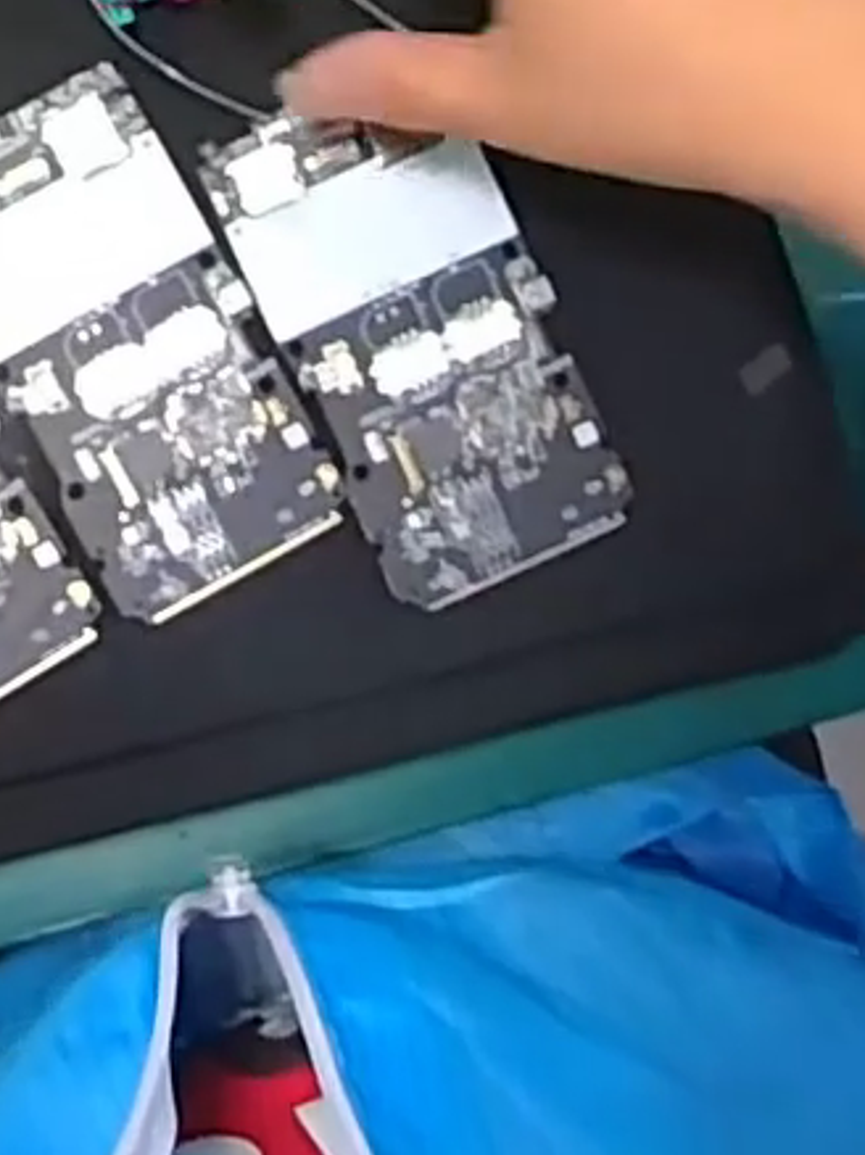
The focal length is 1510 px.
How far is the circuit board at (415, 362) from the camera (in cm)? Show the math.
Opposite edges: (284, 114), (503, 581)
Physical span ≈ 13.0 cm
Span in pixels = √((503 - 284)² + (581 - 114)²) = 516 px
Distance from the camera = focal length · physical span / span in pixels = 1510 · 13.0 / 516 = 38.0 cm
